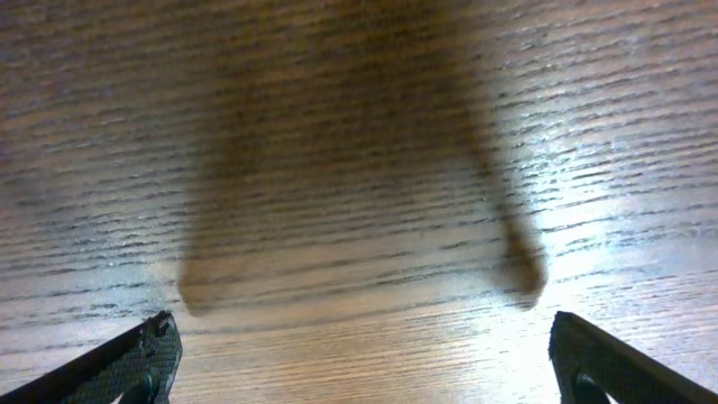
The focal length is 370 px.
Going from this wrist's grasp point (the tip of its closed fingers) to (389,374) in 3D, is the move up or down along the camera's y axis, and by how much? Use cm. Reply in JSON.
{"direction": "down", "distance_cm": 2.1}

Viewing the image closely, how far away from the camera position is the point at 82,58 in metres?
0.07

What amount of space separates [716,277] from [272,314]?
0.397ft

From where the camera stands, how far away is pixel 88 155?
0.08 m

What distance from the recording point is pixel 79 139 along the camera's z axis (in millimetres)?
74

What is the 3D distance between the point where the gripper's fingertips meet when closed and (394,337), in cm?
1.8

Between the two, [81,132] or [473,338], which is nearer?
[81,132]

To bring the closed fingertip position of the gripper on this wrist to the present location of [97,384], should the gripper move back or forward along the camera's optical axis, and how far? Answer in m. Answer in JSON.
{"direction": "back", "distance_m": 0.028}

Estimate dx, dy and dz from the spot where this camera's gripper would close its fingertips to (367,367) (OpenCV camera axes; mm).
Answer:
(4, 18, 20)

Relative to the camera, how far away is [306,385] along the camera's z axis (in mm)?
119

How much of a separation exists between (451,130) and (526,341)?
7.4 cm

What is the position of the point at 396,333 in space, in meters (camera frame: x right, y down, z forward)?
(0.012, 0.039, 0.107)

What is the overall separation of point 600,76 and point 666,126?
20 millimetres

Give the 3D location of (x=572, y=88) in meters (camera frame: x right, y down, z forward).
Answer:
(0.042, -0.022, 0.071)

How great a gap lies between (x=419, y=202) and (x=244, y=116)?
42 millimetres

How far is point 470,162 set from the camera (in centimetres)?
7.9

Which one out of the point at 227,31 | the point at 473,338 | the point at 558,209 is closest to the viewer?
the point at 227,31

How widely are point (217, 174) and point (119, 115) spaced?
2.2cm

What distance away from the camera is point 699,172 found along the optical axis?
0.08 metres

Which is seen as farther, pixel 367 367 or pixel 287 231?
pixel 367 367

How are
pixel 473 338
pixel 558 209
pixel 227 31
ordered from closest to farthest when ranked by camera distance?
pixel 227 31 < pixel 558 209 < pixel 473 338

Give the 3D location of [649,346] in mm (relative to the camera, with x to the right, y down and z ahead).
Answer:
(91, 45, 112)

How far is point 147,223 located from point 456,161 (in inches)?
2.85

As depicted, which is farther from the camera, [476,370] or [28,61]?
[476,370]

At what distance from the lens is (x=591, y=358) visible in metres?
0.08

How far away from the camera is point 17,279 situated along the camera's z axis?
0.307 ft

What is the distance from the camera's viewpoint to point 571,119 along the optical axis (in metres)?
0.07
